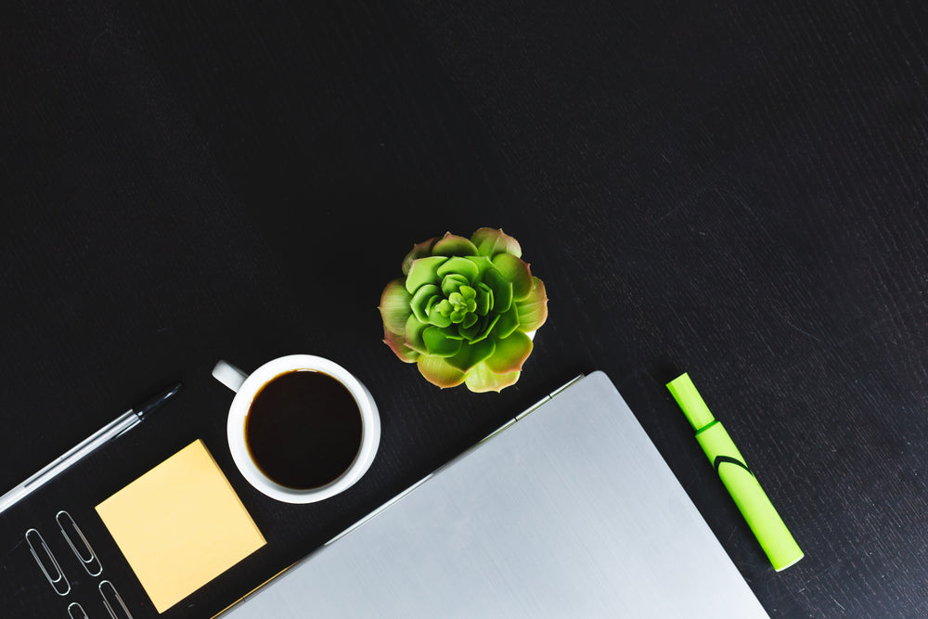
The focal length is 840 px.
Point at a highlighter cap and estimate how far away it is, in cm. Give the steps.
Pixel: (690, 402)
Endpoints: (676, 378), (705, 426)
Apparent size = sqrt((705 - 676)**2 + (426 - 378)**2) = 56 px
Actual size ~ 3.5 cm
Distance from the camera = focal length * actual size / apparent size = 840 * 3.5 / 56 = 52.5 cm
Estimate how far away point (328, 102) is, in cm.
54.2
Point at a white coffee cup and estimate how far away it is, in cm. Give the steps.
Pixel: (257, 384)
Endpoints: (212, 375), (370, 462)
Apparent size = sqrt((370 - 212)**2 + (462 - 375)**2) = 180 px
Actual size ~ 10.4 cm
Distance from the camera = focal length * actual size / apparent size = 840 * 10.4 / 180 = 48.5 cm
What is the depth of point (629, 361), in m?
0.539
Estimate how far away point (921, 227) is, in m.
0.531
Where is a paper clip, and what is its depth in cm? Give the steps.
Pixel: (52, 562)
Endpoints: (29, 530), (66, 594)
Apparent size = sqrt((66 - 29)**2 + (594 - 530)**2) = 74 px
Actual size ~ 4.7 cm
Distance from the camera = focal length * actual size / apparent size = 840 * 4.7 / 74 = 53.4 cm
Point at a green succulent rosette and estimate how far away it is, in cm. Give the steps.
Pixel: (464, 311)
Endpoints: (397, 354), (529, 268)
Apparent size = sqrt((529 - 397)**2 + (354 - 268)**2) = 158 px
Actual size ~ 8.5 cm
Distance from the camera = focal length * actual size / apparent size = 840 * 8.5 / 158 = 45.2 cm
